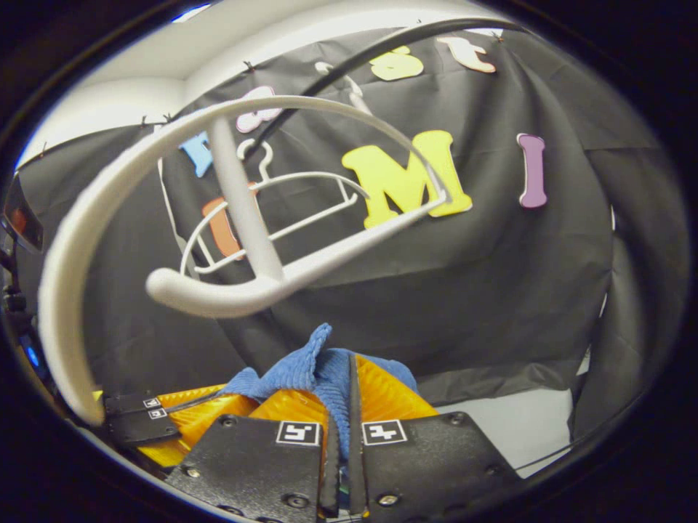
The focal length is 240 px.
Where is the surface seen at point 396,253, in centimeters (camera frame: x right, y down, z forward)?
(15.8, -3.2, 75.6)

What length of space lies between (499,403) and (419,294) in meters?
0.992

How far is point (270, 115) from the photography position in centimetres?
66.6

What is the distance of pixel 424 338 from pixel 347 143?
875 millimetres

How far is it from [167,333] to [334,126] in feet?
3.528

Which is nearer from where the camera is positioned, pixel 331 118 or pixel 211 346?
pixel 331 118

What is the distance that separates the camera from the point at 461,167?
24.32 inches

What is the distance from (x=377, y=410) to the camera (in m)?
0.074

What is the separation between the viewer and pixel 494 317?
2.510 feet

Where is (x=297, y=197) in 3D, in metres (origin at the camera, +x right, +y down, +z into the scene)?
(-0.179, -0.252, 0.764)

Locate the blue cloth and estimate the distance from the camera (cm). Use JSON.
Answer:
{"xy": [304, 363], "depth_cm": 10.4}

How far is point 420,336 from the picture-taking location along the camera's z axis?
0.857 meters

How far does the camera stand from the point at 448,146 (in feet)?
1.968

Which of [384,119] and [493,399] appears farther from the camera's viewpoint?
[493,399]

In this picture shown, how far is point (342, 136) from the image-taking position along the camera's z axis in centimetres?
66.9

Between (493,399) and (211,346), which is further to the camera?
(493,399)

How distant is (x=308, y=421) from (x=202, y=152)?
110.7cm

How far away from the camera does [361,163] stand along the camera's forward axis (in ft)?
2.238
